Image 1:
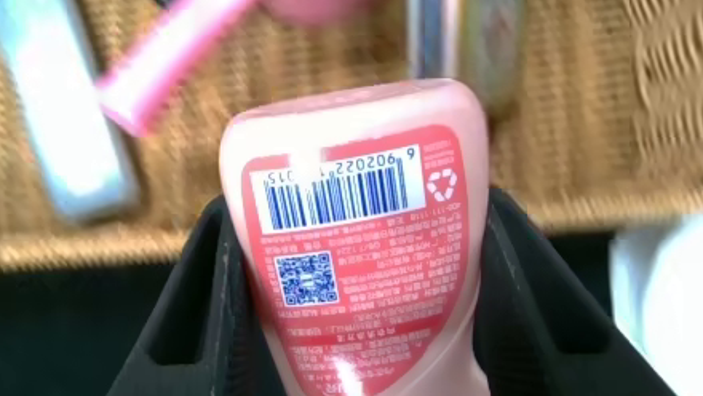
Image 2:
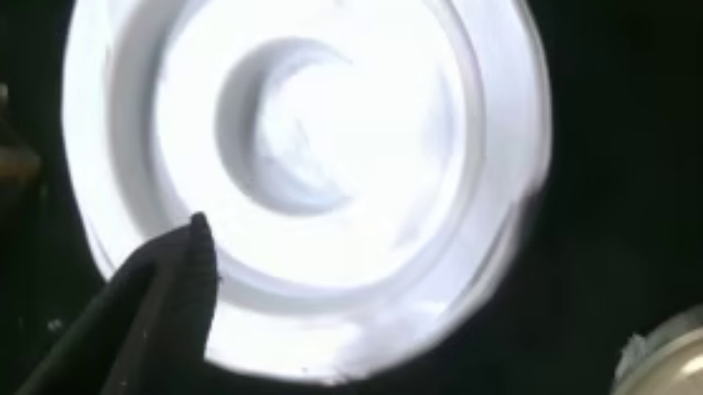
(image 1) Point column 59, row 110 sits 21.5 cm from the camera.
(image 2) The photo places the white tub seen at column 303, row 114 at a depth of 17.8 cm.
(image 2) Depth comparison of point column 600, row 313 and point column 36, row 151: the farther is point column 36, row 151.
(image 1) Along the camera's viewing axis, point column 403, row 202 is 9.5 cm out.
